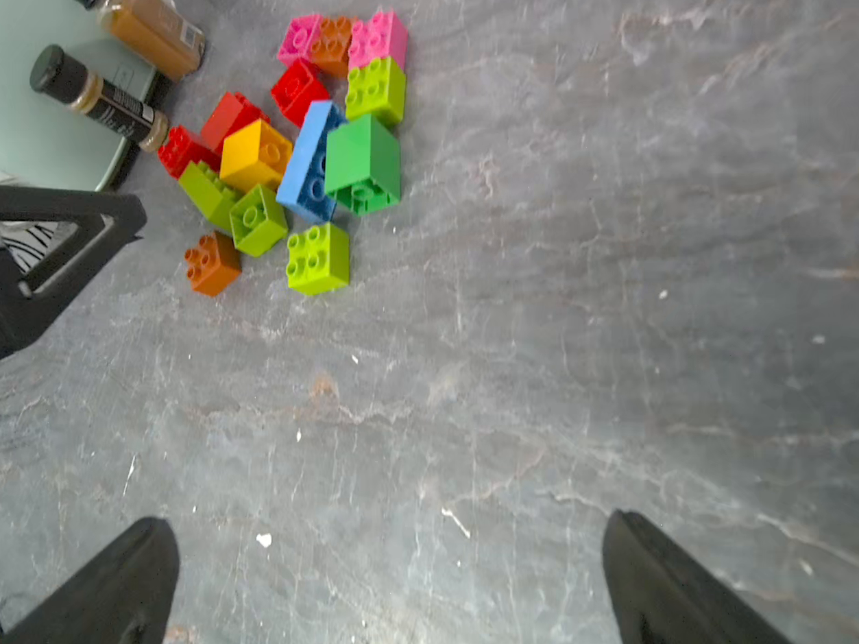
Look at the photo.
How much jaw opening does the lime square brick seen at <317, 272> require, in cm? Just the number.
3.6
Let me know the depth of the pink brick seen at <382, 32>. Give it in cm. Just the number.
29.3
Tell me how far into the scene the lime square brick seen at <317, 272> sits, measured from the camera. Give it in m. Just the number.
0.263
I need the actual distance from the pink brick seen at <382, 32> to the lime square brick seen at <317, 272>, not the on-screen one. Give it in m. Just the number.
0.151
